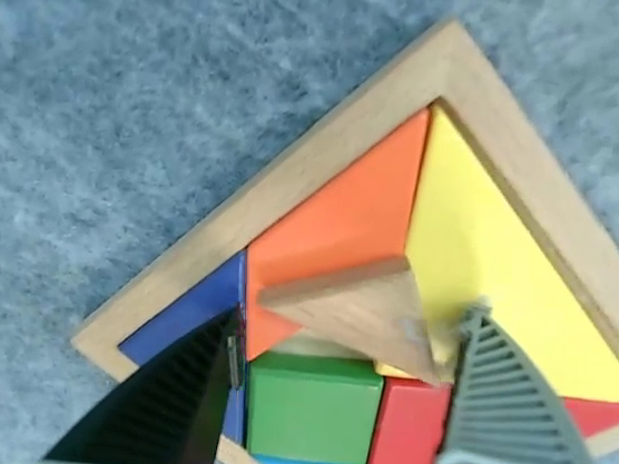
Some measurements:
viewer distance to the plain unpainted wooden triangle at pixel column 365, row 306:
11.5 cm
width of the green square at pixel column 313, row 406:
3.5 cm
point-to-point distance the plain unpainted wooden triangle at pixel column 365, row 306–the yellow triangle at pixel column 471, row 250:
2.6 cm
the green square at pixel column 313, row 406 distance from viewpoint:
13.9 cm
